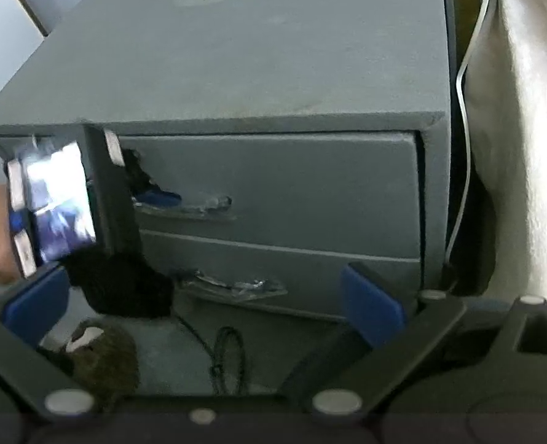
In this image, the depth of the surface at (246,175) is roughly 35.5 cm.
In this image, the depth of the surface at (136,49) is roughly 40.3 cm.
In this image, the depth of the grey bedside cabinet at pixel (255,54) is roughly 33.8 cm.
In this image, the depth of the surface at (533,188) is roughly 24.3 cm.
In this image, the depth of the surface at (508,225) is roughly 31.5 cm.
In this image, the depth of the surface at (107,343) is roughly 71.1 cm.
